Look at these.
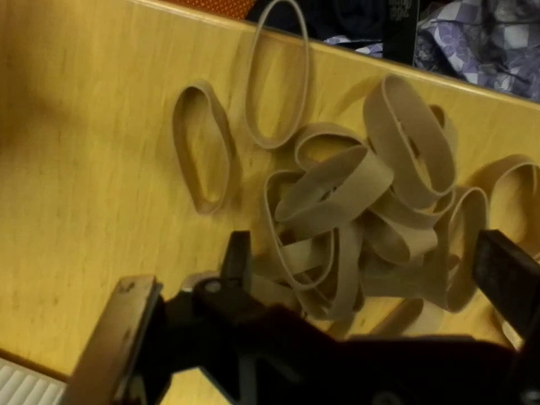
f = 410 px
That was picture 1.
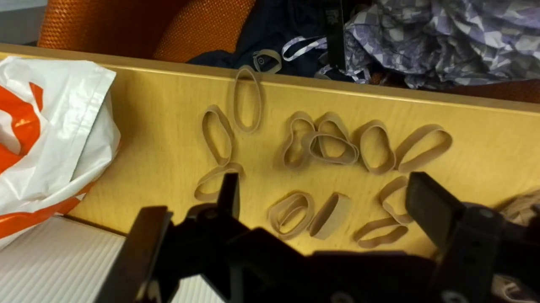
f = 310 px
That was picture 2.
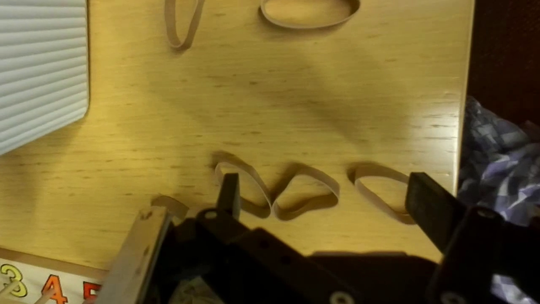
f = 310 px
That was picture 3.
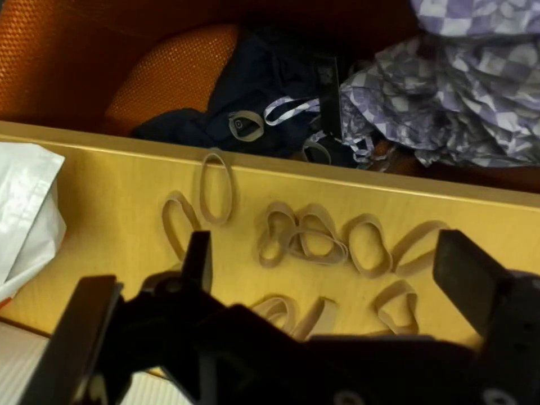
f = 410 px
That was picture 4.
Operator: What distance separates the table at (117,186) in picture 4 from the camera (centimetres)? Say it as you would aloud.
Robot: Twenty-nine centimetres.
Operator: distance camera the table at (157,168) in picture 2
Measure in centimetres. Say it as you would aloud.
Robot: Thirty centimetres.
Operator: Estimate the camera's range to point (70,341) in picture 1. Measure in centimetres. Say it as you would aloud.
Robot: Twenty-three centimetres.
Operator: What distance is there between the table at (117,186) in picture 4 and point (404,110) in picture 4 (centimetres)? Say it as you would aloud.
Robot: Twenty-seven centimetres.
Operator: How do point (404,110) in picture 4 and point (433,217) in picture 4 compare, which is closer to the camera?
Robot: Point (433,217) in picture 4.
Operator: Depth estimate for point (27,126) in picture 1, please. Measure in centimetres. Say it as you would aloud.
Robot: Eighteen centimetres.
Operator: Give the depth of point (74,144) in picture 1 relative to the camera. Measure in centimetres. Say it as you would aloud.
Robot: Eighteen centimetres.
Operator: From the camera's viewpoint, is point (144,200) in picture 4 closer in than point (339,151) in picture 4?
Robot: Yes.
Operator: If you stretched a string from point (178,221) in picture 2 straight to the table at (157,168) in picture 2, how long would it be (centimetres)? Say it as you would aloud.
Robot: Seven centimetres.
